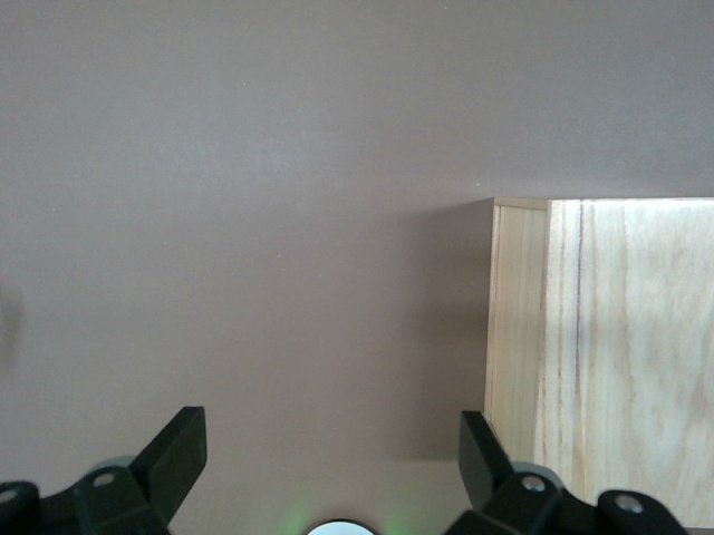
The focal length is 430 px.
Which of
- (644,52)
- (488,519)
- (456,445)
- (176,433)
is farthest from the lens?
(456,445)

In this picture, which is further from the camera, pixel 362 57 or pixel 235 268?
pixel 235 268

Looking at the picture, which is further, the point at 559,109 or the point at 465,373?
the point at 465,373

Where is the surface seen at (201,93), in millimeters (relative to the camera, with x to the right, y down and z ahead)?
(-223, -251, 601)

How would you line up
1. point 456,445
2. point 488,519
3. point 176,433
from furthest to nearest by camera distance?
1. point 456,445
2. point 176,433
3. point 488,519

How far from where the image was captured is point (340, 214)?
24.52 inches

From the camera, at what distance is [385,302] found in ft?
2.106

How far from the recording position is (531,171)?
0.601 metres

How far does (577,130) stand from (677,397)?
35.9 cm

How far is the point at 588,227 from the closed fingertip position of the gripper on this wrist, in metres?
0.341

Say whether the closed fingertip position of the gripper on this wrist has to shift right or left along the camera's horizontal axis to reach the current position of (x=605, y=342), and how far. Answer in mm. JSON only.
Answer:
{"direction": "right", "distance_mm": 249}

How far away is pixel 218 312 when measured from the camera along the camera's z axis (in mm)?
656

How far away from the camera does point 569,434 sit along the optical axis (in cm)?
43.7

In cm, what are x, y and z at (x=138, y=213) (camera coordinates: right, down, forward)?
(-32.7, -8.7, 63.5)

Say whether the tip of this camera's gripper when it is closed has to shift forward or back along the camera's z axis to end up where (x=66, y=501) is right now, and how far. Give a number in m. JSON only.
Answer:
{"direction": "back", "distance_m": 0.058}

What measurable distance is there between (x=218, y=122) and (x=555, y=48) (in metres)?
0.471

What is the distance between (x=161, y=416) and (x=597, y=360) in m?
0.631

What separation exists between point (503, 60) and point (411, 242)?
0.274 m

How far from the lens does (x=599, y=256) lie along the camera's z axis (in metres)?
0.405

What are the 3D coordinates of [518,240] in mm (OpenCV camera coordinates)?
(185, -38, 506)

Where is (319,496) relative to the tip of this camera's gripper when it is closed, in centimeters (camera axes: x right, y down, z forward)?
(-5.6, 30.4, 53.8)

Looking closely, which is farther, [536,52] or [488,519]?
[536,52]

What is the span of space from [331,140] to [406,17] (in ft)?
0.623

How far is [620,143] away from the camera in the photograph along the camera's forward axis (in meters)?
0.590

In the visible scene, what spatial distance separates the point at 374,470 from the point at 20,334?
0.600 meters

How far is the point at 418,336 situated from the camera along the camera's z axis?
649mm

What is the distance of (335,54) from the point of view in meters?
0.585
